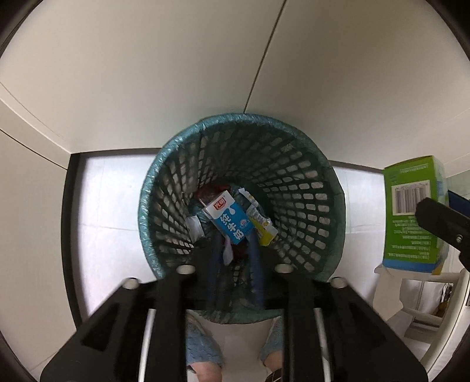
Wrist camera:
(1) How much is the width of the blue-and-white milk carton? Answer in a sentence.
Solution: I'd put it at 7.1 centimetres.
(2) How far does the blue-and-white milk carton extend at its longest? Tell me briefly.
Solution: 10.9 centimetres end to end.
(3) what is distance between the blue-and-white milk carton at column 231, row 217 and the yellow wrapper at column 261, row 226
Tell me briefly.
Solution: Straight line: 7.7 centimetres.
